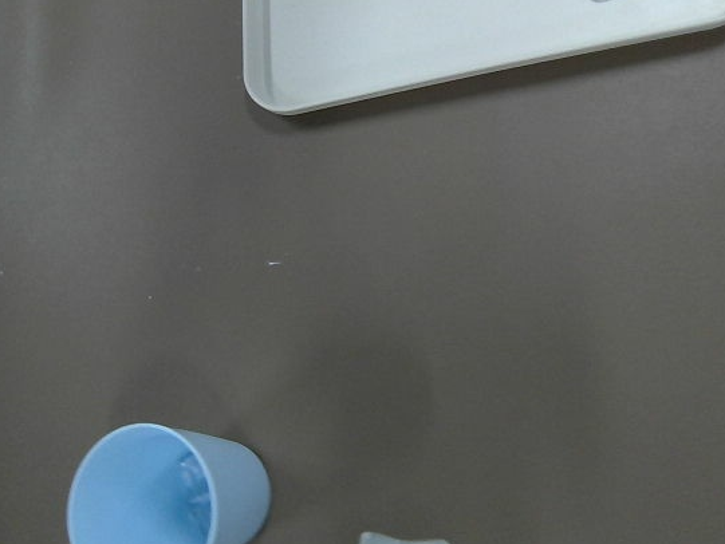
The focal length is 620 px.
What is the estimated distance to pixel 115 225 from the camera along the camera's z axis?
1.379ft

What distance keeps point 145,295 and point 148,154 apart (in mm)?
100

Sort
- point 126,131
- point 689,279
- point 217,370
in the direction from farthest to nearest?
point 126,131
point 217,370
point 689,279

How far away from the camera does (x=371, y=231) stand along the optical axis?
0.368 meters

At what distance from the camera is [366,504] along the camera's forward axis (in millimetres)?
333

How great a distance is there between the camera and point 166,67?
0.439m

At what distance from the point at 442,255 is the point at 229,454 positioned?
15.7cm

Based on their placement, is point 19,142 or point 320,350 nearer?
point 320,350

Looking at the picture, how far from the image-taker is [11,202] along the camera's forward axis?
451 mm

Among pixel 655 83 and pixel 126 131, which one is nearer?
pixel 655 83

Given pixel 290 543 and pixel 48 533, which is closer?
pixel 290 543

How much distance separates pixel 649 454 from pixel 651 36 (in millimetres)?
221

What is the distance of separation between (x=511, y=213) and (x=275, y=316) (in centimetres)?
15.0

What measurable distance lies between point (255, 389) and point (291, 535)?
0.082 metres

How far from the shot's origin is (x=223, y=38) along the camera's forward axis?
16.98 inches

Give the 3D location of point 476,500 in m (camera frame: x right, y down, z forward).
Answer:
(0.058, 0.116, 0.319)

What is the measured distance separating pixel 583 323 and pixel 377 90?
0.597 ft

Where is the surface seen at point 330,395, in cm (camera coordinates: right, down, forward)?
(-1.8, 7.0, 35.2)

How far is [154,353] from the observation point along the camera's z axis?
389 millimetres

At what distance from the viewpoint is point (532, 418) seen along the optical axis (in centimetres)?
32.0

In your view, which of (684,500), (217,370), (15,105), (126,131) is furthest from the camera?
(15,105)

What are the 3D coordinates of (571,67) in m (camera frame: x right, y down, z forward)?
(0.120, -0.118, 0.357)

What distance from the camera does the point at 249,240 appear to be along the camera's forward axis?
38.9 centimetres
